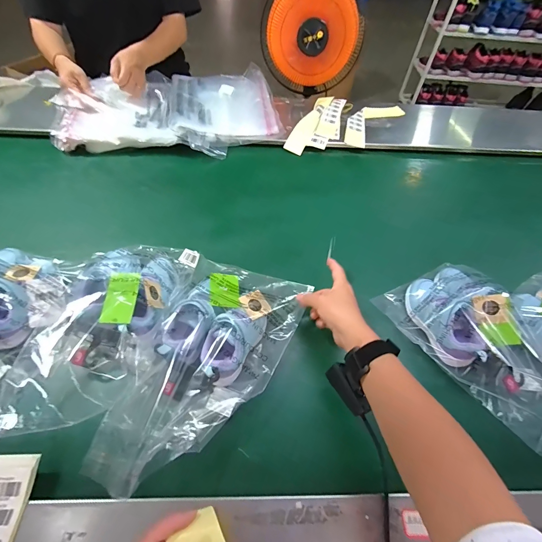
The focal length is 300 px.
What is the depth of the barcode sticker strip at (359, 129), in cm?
88.6
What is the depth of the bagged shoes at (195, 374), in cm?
43.7
